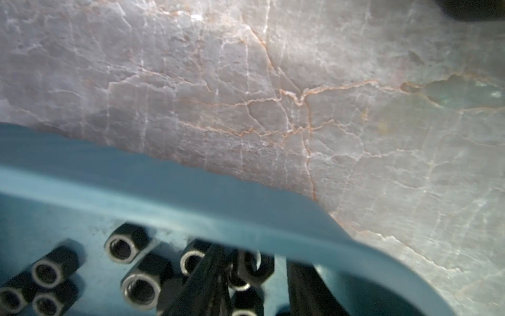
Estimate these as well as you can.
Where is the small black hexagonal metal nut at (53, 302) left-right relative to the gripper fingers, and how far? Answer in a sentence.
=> Compared with the fingertips, the small black hexagonal metal nut at (53, 302) sits off to the side by 11.8 centimetres left.
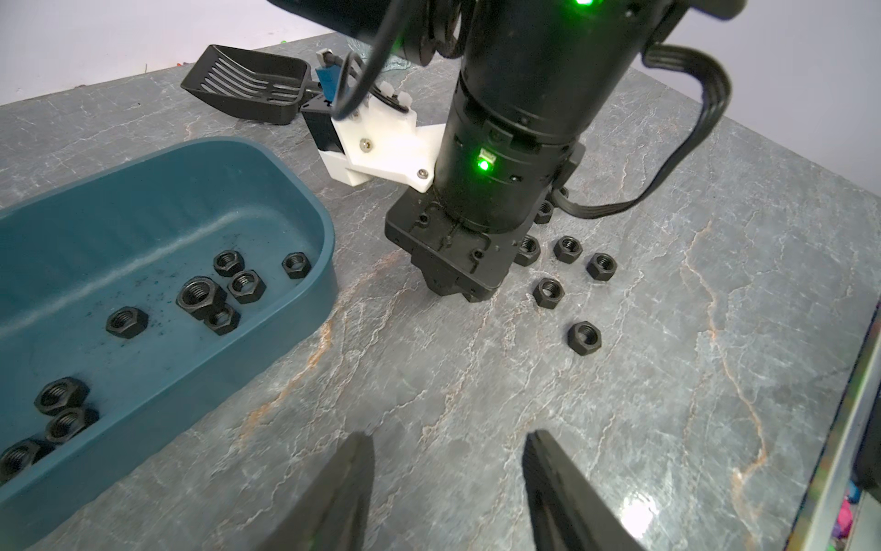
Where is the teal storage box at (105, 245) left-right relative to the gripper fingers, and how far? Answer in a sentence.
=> Compared with the fingertips, the teal storage box at (105, 245) sits off to the side by 24.2 centimetres left.
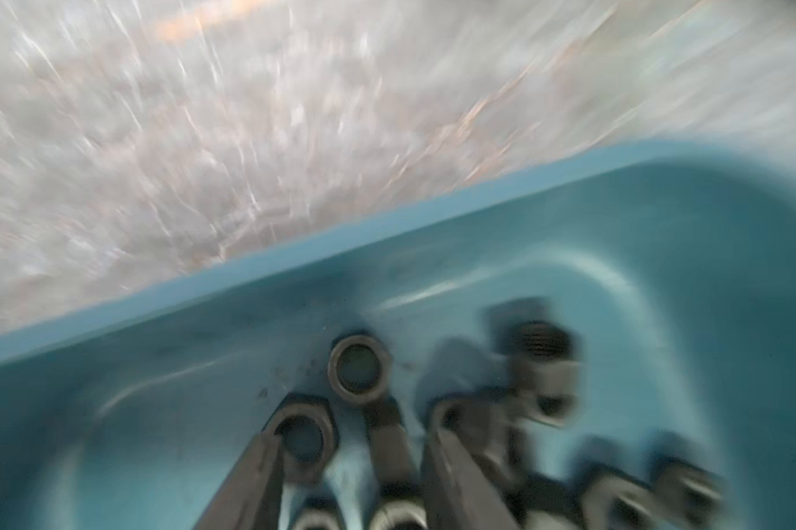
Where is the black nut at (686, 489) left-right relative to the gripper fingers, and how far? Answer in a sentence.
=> Compared with the fingertips, the black nut at (686, 489) sits off to the side by 10.8 centimetres right.
